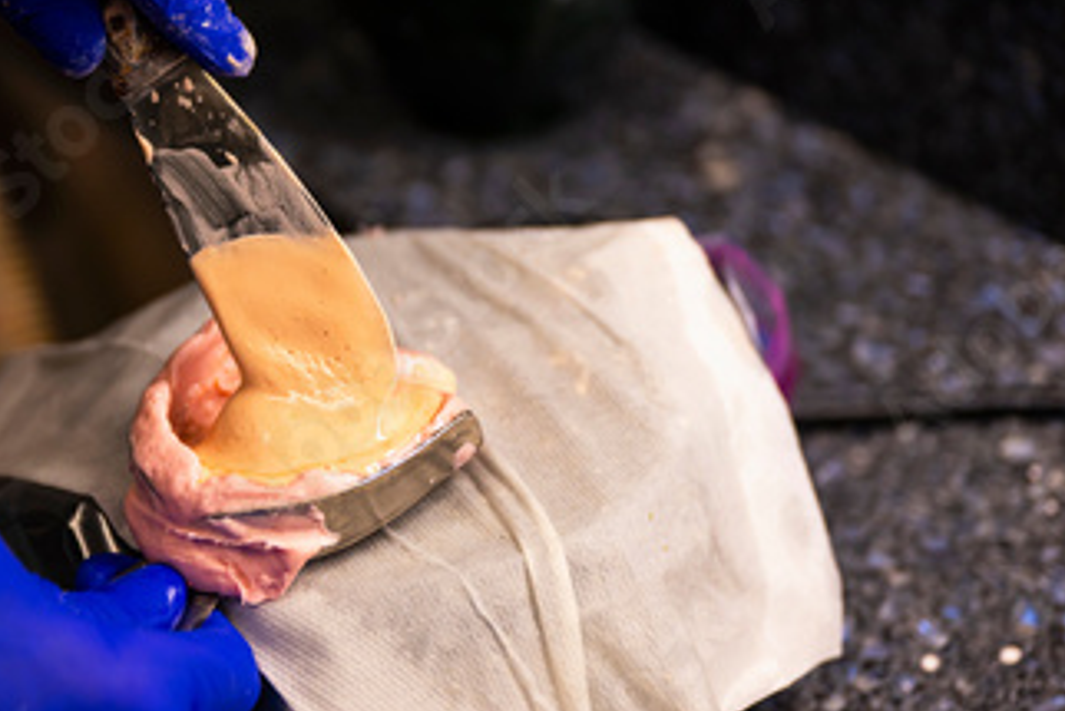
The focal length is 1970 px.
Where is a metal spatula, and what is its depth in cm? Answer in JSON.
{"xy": [239, 206], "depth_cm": 42.4}
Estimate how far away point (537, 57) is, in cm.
59.7
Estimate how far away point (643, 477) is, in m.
0.430
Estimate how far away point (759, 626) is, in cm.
44.8
